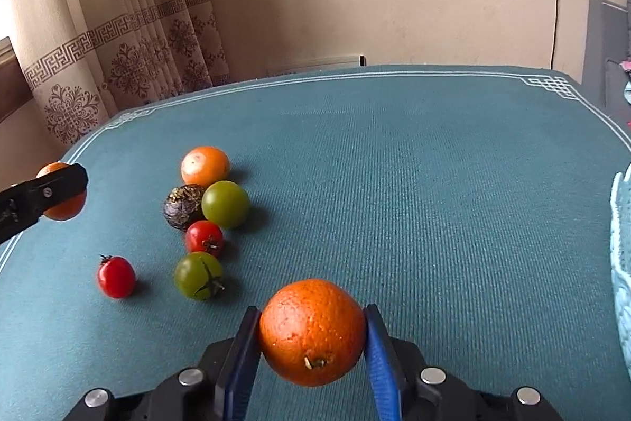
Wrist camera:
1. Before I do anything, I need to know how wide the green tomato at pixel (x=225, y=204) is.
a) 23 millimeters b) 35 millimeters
b
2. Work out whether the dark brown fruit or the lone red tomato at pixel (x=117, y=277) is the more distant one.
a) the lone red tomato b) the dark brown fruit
b
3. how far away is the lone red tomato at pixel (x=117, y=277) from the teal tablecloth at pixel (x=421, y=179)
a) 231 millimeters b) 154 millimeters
a
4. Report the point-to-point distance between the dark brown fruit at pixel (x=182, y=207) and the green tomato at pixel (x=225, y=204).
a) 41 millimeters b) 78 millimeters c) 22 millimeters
a
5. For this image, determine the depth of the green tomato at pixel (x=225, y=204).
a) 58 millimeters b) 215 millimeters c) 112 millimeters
b
